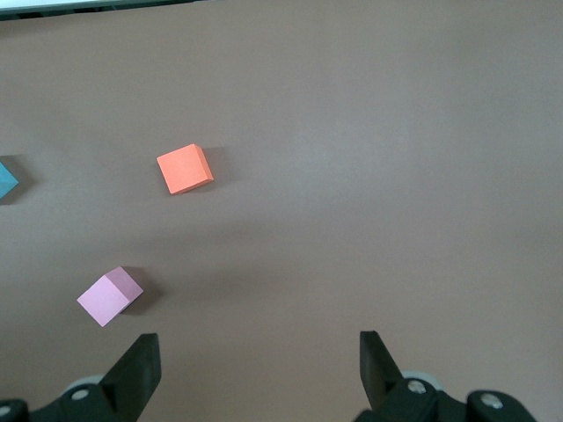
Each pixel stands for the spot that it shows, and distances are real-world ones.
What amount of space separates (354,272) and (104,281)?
407 millimetres

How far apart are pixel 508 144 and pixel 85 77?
72.5 cm

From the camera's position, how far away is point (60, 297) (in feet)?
1.96

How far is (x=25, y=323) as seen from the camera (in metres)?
0.60

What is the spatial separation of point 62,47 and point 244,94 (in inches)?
12.28

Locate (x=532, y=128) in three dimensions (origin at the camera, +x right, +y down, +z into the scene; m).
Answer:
(0.426, -0.143, 0.577)

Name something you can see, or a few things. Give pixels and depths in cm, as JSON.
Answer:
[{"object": "orange block", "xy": [185, 169], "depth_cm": 52.1}, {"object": "light blue block", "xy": [4, 181], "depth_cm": 55.0}, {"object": "pink block", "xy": [110, 295], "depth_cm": 52.0}]

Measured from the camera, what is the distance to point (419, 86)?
1.868 ft

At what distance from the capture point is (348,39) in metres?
0.56

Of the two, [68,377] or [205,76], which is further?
[68,377]

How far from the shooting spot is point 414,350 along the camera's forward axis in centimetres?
61.1

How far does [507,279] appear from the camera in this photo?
600 millimetres

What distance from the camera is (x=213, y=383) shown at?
2.009ft

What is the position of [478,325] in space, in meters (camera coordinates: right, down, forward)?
(0.352, 0.204, 0.608)

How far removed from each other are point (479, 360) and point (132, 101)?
764mm

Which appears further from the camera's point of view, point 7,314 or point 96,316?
point 7,314

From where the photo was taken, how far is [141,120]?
572 millimetres
